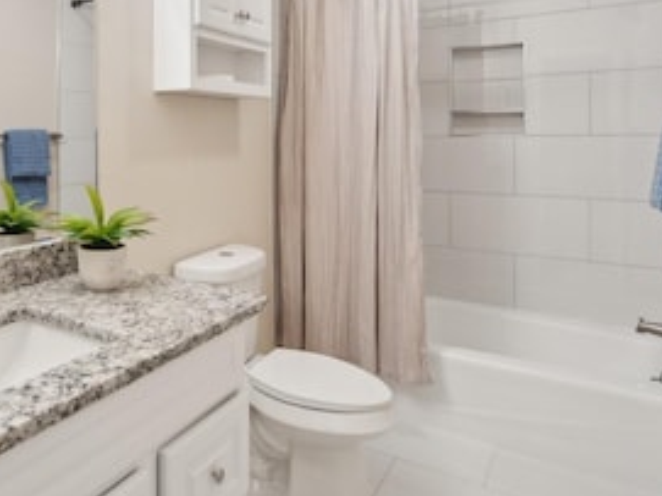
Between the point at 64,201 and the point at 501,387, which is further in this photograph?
the point at 501,387

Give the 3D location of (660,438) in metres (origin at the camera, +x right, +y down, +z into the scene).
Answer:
(1.00, 0.57, 2.37)

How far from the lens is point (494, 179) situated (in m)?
3.06

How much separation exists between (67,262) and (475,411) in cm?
176

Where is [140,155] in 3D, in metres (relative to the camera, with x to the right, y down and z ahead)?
(-0.60, -0.29, 1.61)

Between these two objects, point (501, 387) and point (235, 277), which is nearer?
point (235, 277)

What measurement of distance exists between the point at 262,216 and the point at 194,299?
3.75 feet

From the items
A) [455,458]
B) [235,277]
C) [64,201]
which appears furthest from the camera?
[455,458]

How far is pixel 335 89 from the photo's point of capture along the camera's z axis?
239 cm

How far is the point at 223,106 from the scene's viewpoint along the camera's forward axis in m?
2.05

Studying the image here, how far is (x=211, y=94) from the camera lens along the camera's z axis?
73.1 inches

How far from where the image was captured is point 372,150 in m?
2.39

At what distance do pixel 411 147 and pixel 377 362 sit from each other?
898 millimetres

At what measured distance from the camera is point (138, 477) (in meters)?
1.02

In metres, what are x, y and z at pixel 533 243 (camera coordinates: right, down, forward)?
(0.88, -0.07, 3.05)

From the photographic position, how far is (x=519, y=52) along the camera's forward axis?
291cm

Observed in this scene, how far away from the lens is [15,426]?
72cm

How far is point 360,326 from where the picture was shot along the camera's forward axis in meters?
2.52

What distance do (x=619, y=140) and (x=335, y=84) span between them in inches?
50.7

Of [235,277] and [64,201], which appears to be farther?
[235,277]

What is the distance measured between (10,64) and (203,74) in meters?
0.79

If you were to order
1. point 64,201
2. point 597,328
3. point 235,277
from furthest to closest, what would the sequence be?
point 597,328 > point 235,277 > point 64,201

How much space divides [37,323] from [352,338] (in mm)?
1596
